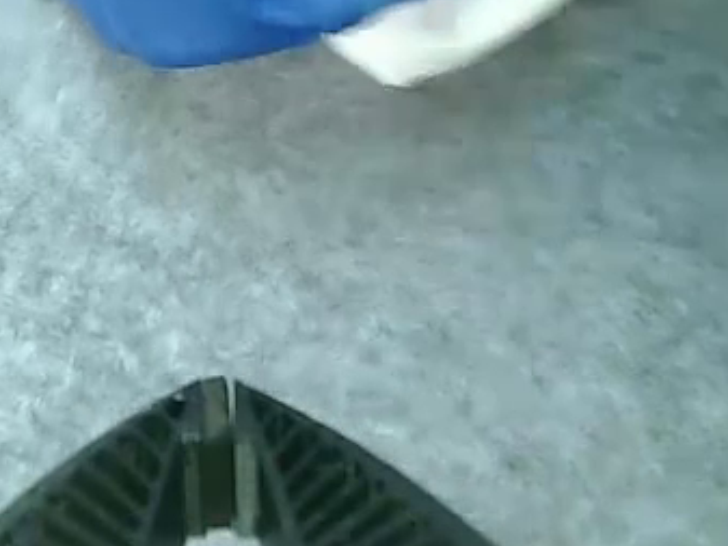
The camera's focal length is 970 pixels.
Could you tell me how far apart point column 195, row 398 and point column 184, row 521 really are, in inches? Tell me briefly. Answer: Taking depth into account, point column 195, row 398 and point column 184, row 521 are 0.7 inches apart.
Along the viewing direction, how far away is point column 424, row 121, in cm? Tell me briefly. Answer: The camera sees point column 424, row 121 at a depth of 21.8 centimetres.
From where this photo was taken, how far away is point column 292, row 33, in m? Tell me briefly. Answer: Point column 292, row 33 appears at a camera distance of 0.178 metres.
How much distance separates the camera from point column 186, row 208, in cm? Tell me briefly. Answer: The depth of point column 186, row 208 is 22.5 centimetres.
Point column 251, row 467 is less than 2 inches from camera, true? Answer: no
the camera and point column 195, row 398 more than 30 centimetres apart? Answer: no
